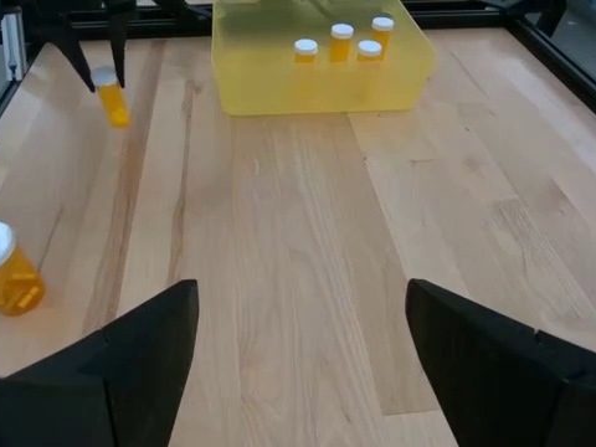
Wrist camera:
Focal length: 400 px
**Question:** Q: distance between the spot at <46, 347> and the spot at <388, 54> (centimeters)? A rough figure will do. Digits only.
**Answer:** 49

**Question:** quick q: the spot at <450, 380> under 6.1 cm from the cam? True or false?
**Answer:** False

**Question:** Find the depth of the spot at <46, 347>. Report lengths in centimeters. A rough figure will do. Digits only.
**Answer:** 28

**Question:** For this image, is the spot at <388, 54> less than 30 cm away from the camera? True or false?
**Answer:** False

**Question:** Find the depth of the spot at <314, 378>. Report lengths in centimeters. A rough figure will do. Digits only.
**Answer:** 28

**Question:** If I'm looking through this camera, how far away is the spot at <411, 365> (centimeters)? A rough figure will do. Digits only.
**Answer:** 29

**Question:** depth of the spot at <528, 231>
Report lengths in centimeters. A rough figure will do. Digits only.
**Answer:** 38

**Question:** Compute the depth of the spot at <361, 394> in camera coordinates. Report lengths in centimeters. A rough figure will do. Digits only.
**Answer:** 28

